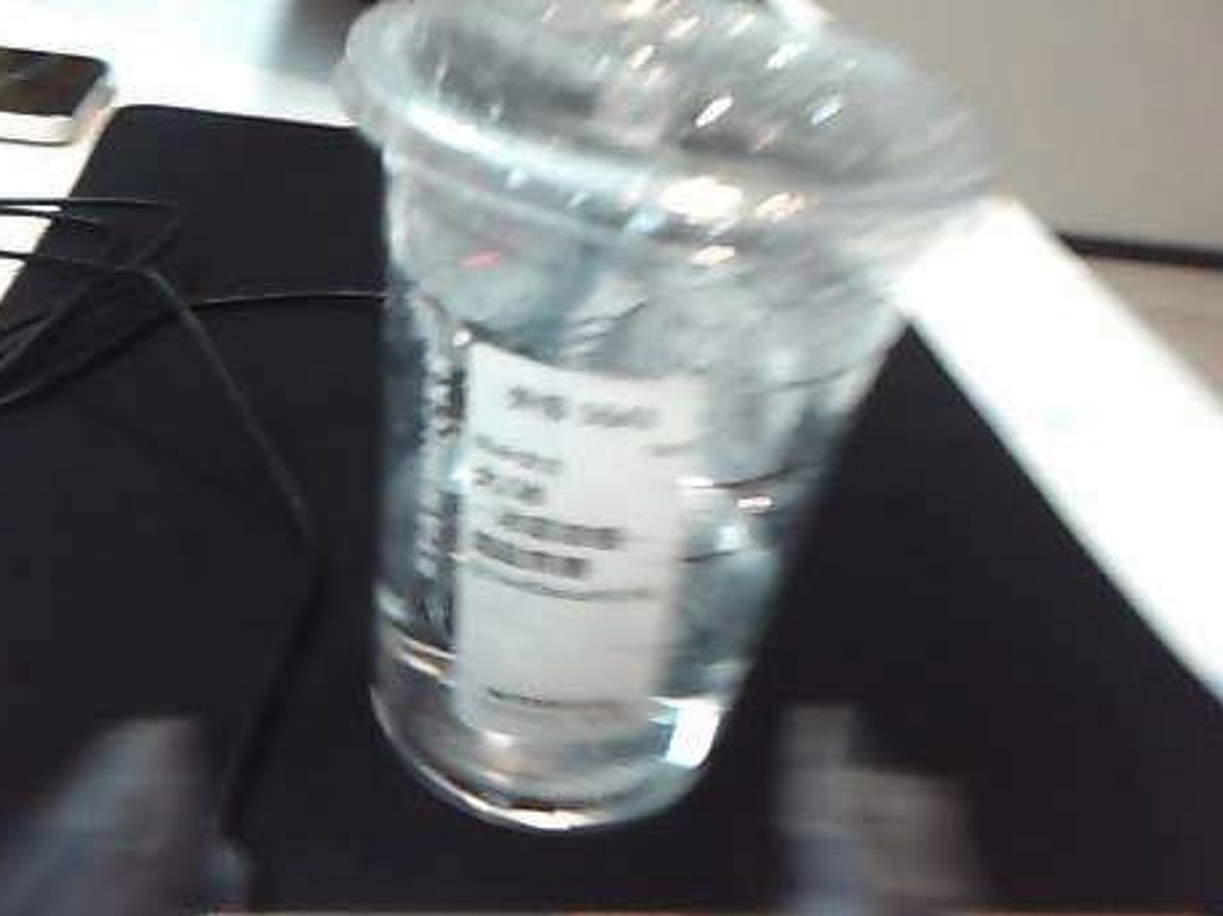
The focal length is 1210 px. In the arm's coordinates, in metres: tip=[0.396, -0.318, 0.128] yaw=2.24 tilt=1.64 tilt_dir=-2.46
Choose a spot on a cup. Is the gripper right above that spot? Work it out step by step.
Cup: at (639, 412)
Spot straight below the gripper: below the picture
Offset right in the picture ~ 0.014 m
Offset up in the picture ~ 0.066 m
Picture right, in the arm's axes = (cos(yaw), sin(yaw)) = (cos(2.24), sin(2.24)) = (-0.620, 0.784)
Picture up, in the arm's axes = (-sin(yaw), cos(yaw)) = (-0.784, -0.620)
Move = offset right * picture right + offset up * picture up = 0.014 * (-0.620, 0.784) + 0.066 * (-0.784, -0.620) = (-0.060, -0.030) m
New position = tip + move = (0.396, -0.318) + (-0.060, -0.030) = (0.336, -0.348) m
Distance to move = sqrt((-0.060)**2 + (-0.030)**2) = 0.067 m
Lined up (within 0.02 m)? 0.067 >= 0.02, so no
